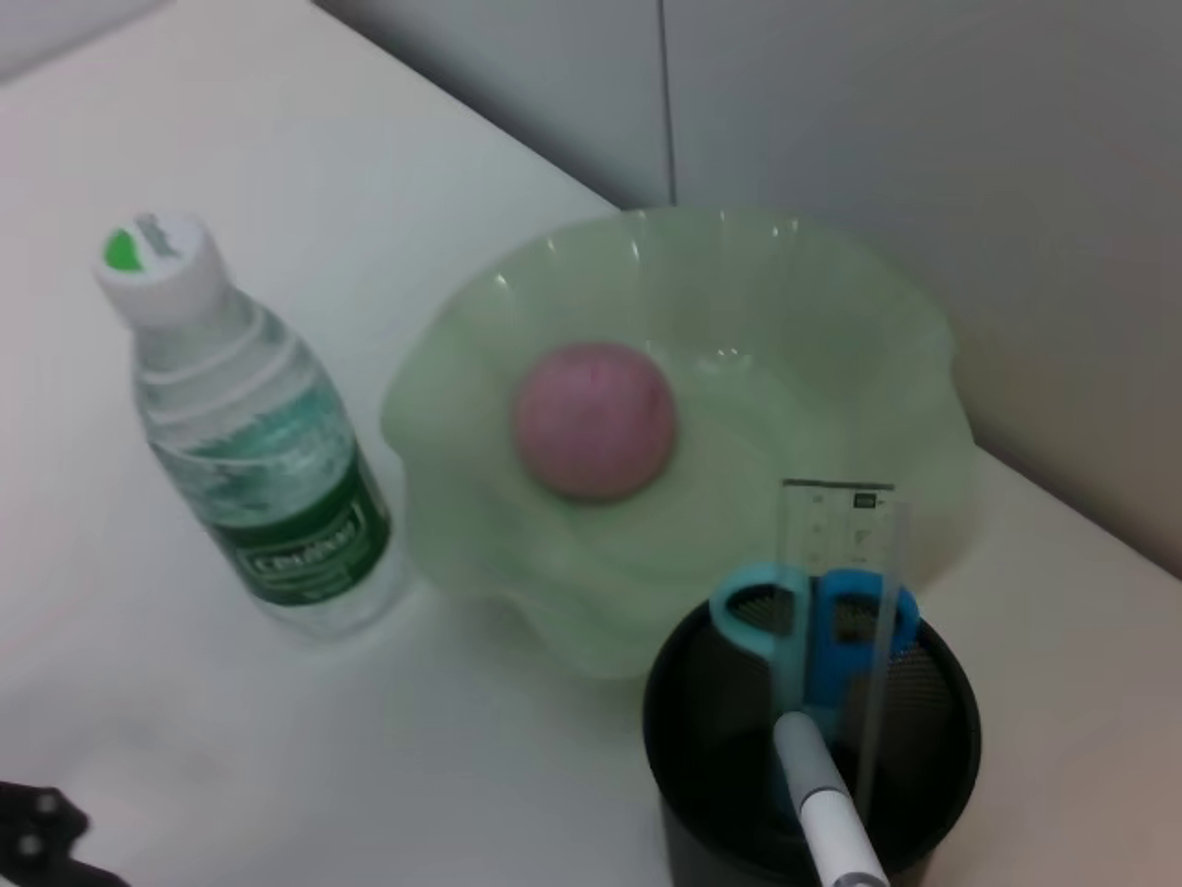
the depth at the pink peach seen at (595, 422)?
42 centimeters.
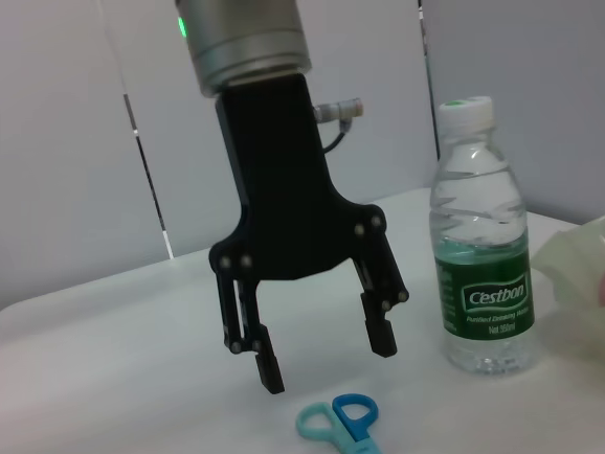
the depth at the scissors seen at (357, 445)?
37 centimeters.
